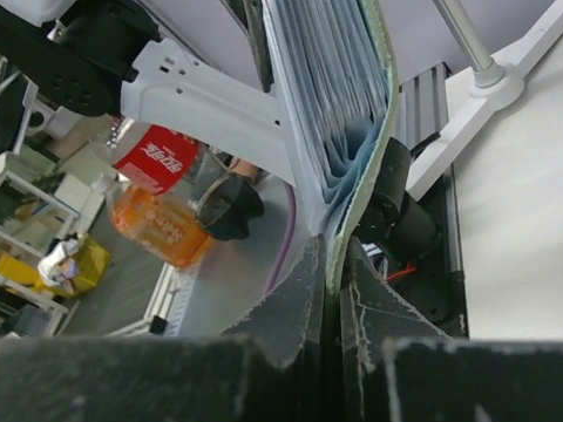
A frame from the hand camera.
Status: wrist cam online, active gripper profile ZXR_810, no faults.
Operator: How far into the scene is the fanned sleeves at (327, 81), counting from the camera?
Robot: 11.9 cm.
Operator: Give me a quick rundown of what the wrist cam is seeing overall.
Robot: The camera view is tilted, with dark gripper fingers at the bottom and a fanned stack of thin bluish sheets or sleeves right above them. A white work surface is on the right, and a bottle with a red label and an orange-colored item are on the left. The background is a blurry room with shelving and something yellow.
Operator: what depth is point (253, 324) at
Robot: 8.5 cm.
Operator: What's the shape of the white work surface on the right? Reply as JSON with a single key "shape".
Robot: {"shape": "flat"}
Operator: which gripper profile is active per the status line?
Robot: ZXR_810
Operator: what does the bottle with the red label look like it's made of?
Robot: It looks like clear plastic.
